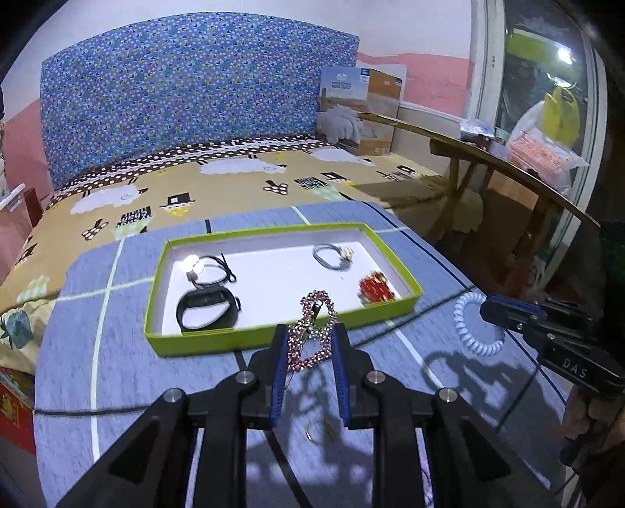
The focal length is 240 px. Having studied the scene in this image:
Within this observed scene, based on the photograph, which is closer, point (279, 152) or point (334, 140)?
point (279, 152)

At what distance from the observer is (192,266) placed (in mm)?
282

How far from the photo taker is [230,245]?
30.3 centimetres

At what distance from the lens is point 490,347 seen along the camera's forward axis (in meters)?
0.13

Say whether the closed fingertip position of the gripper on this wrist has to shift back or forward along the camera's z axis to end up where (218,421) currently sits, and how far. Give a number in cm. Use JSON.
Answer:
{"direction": "back", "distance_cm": 7.4}

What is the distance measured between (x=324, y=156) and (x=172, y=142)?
2.692ft

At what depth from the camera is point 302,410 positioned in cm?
16.5

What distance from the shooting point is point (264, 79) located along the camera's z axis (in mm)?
1028

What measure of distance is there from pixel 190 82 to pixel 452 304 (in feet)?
4.60

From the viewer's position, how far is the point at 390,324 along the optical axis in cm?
24.3

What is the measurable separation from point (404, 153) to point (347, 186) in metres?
0.81

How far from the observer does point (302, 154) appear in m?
1.10

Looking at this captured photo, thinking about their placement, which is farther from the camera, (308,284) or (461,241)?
(461,241)

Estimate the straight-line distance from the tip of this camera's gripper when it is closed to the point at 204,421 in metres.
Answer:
0.08

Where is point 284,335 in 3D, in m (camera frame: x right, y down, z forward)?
(-0.012, 0.031, 0.110)

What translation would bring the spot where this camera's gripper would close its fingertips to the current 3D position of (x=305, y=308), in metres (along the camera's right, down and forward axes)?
(-0.002, -0.012, 0.010)

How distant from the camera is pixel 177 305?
213mm

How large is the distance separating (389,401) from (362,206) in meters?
0.44

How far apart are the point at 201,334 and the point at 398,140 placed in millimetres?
1521

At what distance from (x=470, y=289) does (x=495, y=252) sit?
0.99 m

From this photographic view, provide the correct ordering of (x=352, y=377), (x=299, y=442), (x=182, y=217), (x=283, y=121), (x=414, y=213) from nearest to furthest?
(x=352, y=377) → (x=299, y=442) → (x=182, y=217) → (x=414, y=213) → (x=283, y=121)

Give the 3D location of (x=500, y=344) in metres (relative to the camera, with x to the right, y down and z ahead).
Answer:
(0.149, 0.059, 0.136)

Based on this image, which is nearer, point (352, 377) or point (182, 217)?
point (352, 377)

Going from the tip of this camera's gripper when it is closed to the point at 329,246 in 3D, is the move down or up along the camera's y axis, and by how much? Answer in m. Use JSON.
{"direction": "up", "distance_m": 0.066}

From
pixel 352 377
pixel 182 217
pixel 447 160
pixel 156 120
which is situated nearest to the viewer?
pixel 352 377

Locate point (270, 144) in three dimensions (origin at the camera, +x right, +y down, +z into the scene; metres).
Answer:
(-0.213, -0.681, 1.182)

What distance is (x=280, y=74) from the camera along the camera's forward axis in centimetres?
104.9
